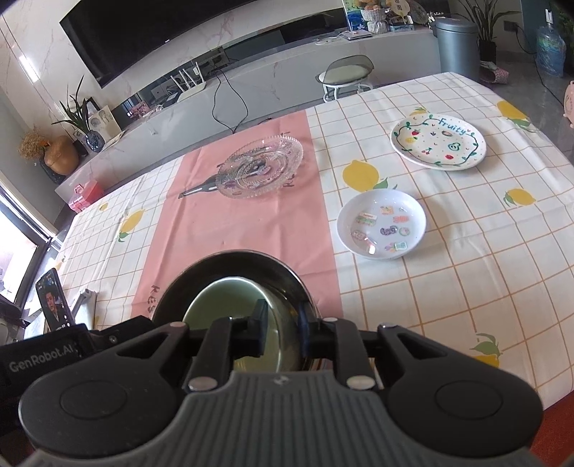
Q1. Please report the distance between the lens and the green bowl @ column 222, row 298.
A1. 0.167 meters

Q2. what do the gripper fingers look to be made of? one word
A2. Plastic

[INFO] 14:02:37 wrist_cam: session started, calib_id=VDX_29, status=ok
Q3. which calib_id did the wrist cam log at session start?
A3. VDX_29

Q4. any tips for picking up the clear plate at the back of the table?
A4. Grip it gently by the rim, since it's see-through and may be slippery.

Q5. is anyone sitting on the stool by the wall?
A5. No, it's empty.

